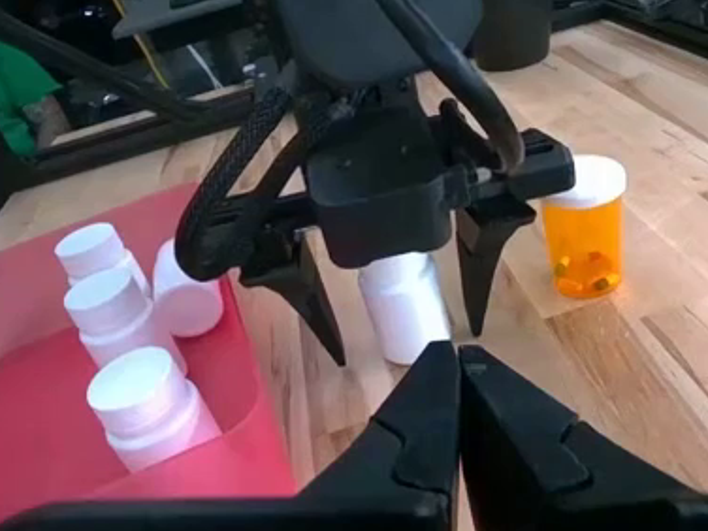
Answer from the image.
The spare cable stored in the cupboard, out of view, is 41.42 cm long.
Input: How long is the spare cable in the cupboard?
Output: 41.42 cm
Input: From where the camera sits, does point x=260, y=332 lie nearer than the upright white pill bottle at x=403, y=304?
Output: No
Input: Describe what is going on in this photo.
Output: A black robotic gripper is positioned over a white bottle on a light wooden surface, with the dark fingers of the camera's own gripper at the bottom of the view. Several more white bottles sit in a red bin on the left, and an orange see-through bottle with a white cap stands on the right.
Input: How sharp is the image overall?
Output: Slightly soft and blurry
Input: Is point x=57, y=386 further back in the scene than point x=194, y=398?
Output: Yes
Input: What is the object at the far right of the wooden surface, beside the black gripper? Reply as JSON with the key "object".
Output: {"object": "orange pill bottle with a white cap"}
